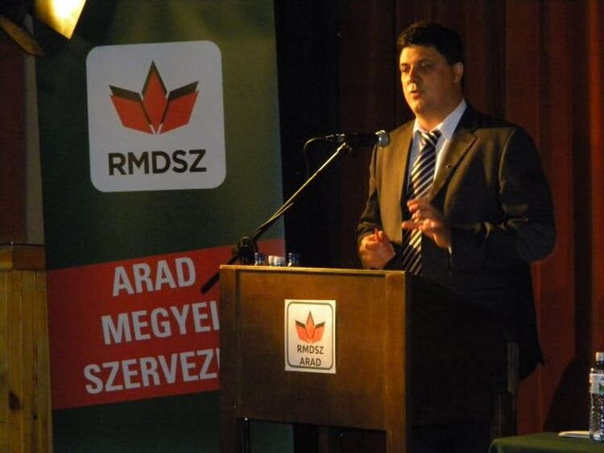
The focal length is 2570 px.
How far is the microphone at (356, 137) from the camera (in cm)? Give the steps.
Edges: (325, 140), (389, 138)
Real size across the view ≈ 18.6 cm
Apparent size = sqrt((389 - 325)^2 + (140 - 138)^2) = 64 px
Depth = focal length * real size / apparent size = 2570 * 18.6 / 64 = 746.9 cm
